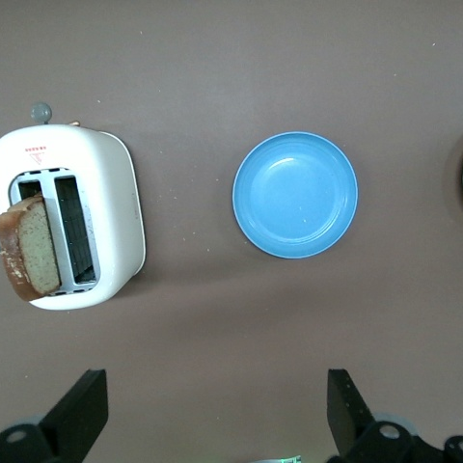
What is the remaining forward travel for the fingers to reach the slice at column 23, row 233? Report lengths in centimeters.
22.4 cm
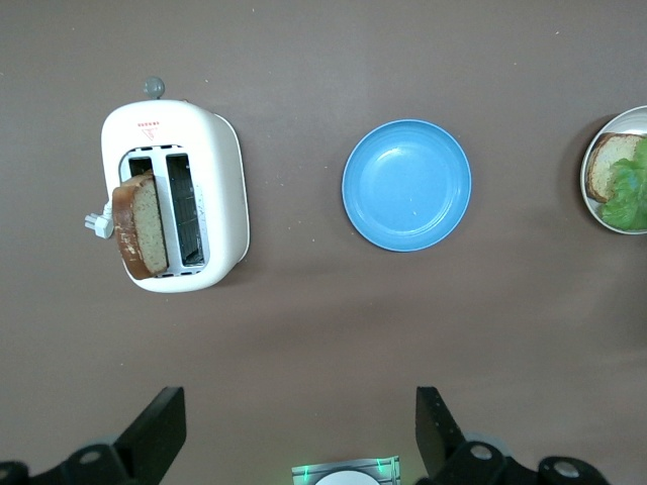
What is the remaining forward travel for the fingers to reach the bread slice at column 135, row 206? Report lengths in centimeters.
23.2 cm
